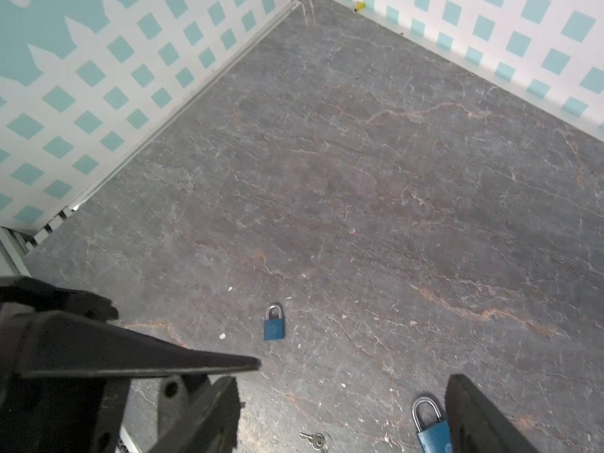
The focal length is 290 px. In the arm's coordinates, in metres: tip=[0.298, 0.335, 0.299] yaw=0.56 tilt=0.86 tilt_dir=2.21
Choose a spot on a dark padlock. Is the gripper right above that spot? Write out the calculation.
Dark padlock: pixel (273, 324)
Going straight down, the gripper lands at: (361, 369)
Error right in the picture ≈ -0.114 m
Error up in the picture ≈ 0.052 m
Picture right, in the arm's axes = (cos(yaw), sin(yaw)) = (cos(0.56), sin(0.56)) = (0.847, 0.531)
Picture up, in the arm's axes = (-sin(yaw), cos(yaw)) = (-0.531, 0.847)
Move = error right × picture right + error up × picture up = -0.114 × (0.847, 0.531) + 0.052 × (-0.531, 0.847) = (-0.124, -0.016) m
Target = tip + move = (0.298, 0.335) + (-0.124, -0.016) = (0.174, 0.319) m
Length of the move = √((-0.124)² + (-0.016)²) = 0.125 m
Lined up (within 0.02 m)? 0.125 ≥ 0.02, so no
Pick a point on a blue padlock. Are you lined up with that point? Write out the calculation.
Blue padlock: pixel (433, 437)
Going straight down, the gripper lands at: (361, 369)
Error right in the picture ≈ 0.077 m
Error up in the picture ≈ -0.064 m
Picture right, in the arm's axes = (cos(yaw), sin(yaw)) = (cos(0.56), sin(0.56)) = (0.847, 0.531)
Picture up, in the arm's axes = (-sin(yaw), cos(yaw)) = (-0.531, 0.847)
Move = error right × picture right + error up × picture up = 0.077 × (0.847, 0.531) + (-0.064) × (-0.531, 0.847) = (0.099, -0.013) m
Target = tip + move = (0.298, 0.335) + (0.099, -0.013) = (0.397, 0.322) m
Length of the move = √(0.099² + (-0.013)²) = 0.100 m
Lined up (within 0.02 m)? 0.100 ≥ 0.02, so no
